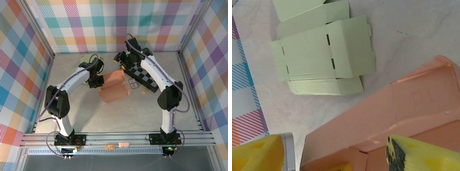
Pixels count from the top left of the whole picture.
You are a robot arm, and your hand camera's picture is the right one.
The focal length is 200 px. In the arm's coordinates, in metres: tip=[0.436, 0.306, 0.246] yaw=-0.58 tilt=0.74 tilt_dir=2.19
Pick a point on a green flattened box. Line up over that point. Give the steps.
Green flattened box: pixel (318, 50)
Where the gripper would land: (396, 101)
Offset right in the image ≈ -0.214 m
Offset up in the image ≈ 0.014 m
Image right, in the arm's axes = (cos(yaw), sin(yaw)) = (cos(-0.58), sin(-0.58)) = (0.836, -0.548)
Image up, in the arm's axes = (-sin(yaw), cos(yaw)) = (0.548, 0.836)
Move = offset right · image right + offset up · image up = -0.214 · (0.836, -0.548) + 0.014 · (0.548, 0.836) = (-0.171, 0.129) m
New position = tip + move = (0.436, 0.306) + (-0.171, 0.129) = (0.265, 0.435) m
Distance to move = √((-0.171)² + 0.129²) = 0.214 m
Lined up before moving (within 0.02 m)? 0.214 ≥ 0.02, so no
